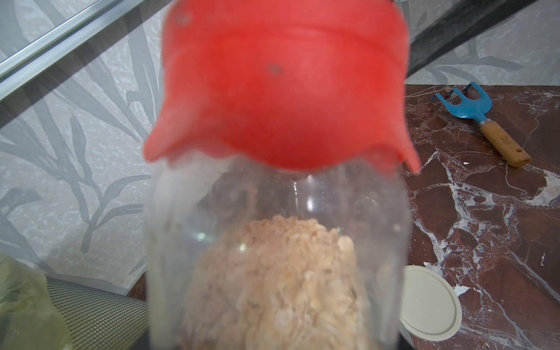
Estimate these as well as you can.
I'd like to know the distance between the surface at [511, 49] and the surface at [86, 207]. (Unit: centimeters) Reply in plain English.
A straight line from the surface at [511, 49] to the surface at [86, 207] would be 92.8 cm long.
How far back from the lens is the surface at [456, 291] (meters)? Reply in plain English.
The surface at [456, 291] lies at roughly 0.261 m from the camera.
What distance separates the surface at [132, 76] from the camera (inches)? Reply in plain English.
Relative to the camera, the surface at [132, 76] sits at a depth of 16.4 in.
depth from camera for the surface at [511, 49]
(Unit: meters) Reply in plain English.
The camera sees the surface at [511, 49] at a depth of 0.398 m.
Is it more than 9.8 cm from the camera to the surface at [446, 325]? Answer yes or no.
yes
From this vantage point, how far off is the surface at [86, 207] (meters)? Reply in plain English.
Looking through the camera, the surface at [86, 207] is about 0.412 m away.
